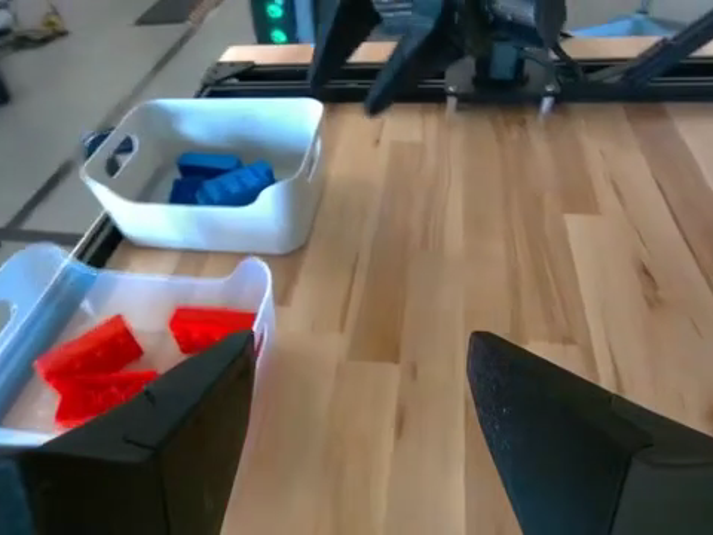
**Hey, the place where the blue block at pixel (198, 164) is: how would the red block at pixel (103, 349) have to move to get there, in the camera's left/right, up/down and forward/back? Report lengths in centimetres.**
Right by 2.9 cm / up by 15.9 cm / forward by 13.9 cm

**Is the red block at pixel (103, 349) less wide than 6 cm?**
Yes

